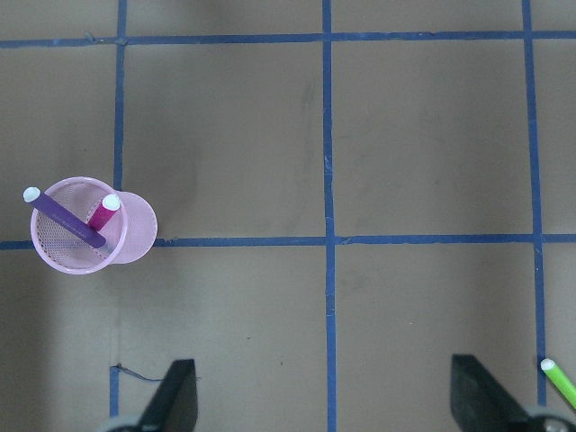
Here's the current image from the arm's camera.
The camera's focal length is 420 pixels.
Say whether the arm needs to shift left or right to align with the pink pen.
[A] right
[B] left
B
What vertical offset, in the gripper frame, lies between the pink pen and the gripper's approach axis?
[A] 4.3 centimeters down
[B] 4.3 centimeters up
B
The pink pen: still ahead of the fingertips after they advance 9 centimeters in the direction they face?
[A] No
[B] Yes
B
